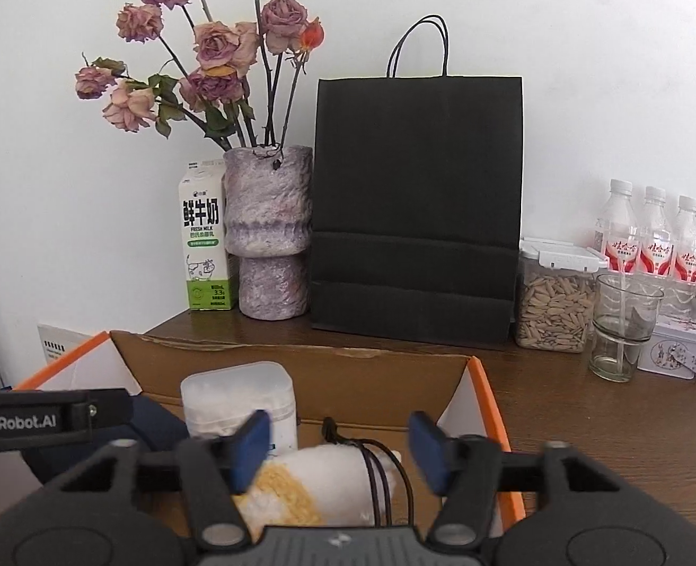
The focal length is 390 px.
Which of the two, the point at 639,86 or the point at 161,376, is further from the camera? the point at 639,86
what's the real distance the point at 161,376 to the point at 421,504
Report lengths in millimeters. approximately 255 millimetres
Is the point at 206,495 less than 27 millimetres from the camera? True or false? false
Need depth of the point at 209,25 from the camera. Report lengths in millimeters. approximately 371 millimetres
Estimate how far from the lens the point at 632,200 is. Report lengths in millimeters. approximately 445 millimetres
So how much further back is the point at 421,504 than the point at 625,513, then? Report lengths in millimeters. approximately 176 millimetres
